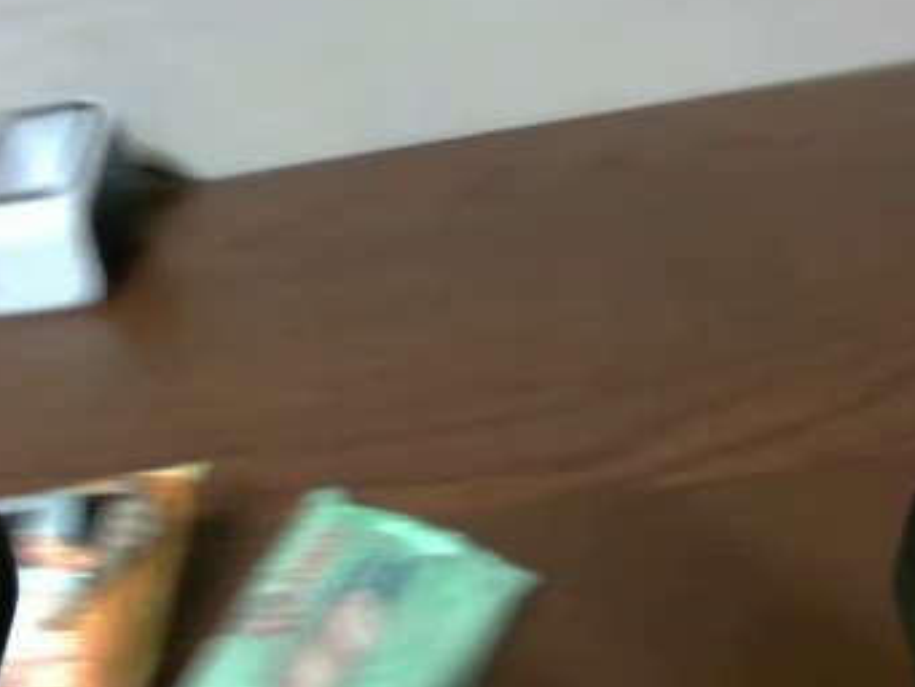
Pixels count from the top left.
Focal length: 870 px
How much further along its pointing direction must the tool tip go to reach the level of the scanner at pixel (x=25, y=210)?
(1) 368 mm (2) 110 mm (3) 202 mm
=> (1)
Relative to the hand, does the mint-green packet at pixel (x=347, y=631) fall on the left or right?
(1) left (2) right
=> (1)
Tell me if the scanner at pixel (x=25, y=210) is further right than the fingers.
(1) Yes (2) No
=> (2)
Measured only along the gripper's pointing direction, how far away from the fingertips is the mint-green packet at pixel (x=347, y=631)?
(1) 235 mm (2) 159 mm (3) 73 mm (4) 108 mm
=> (4)
Give the vertical distance between the gripper's pointing direction and the mint-green packet at pixel (x=347, y=631) in the hand-mounted camera view.
(1) down: 125 mm (2) up: 125 mm
=> (1)
